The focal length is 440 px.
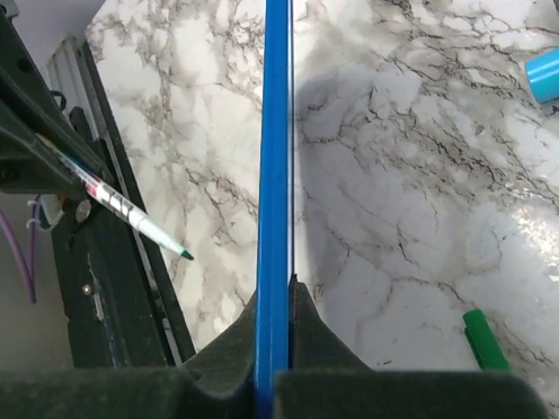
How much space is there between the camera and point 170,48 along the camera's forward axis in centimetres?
54.3

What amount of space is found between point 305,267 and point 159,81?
32.8 cm

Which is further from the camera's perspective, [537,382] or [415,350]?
[415,350]

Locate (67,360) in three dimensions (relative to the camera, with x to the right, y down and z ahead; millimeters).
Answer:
(-228, 163, 477)

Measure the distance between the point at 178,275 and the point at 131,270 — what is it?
0.07 metres

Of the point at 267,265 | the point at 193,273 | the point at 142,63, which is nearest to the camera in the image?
the point at 267,265

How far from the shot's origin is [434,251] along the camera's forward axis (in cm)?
26.9

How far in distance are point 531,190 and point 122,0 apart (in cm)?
63.9

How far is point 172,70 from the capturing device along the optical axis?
52.4 cm

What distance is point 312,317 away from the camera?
10.8 centimetres

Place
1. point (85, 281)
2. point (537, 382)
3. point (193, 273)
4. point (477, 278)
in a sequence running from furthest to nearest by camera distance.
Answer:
point (85, 281)
point (193, 273)
point (477, 278)
point (537, 382)

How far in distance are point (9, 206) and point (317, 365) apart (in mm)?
740

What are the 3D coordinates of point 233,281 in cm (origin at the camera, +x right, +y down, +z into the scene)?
(-3.7, 5.9, 36.5)

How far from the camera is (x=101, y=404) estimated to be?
0.03m

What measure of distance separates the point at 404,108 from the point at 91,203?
386 millimetres

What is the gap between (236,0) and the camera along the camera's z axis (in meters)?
0.49

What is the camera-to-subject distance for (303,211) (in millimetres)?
342

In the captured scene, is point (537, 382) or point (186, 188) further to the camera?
point (186, 188)

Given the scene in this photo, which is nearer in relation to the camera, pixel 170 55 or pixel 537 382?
pixel 537 382

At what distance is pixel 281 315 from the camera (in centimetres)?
8.3

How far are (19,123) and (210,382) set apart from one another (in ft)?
0.76

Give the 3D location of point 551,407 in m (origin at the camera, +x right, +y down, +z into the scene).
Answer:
(0.136, 0.099, 0.207)

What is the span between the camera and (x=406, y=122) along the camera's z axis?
310mm
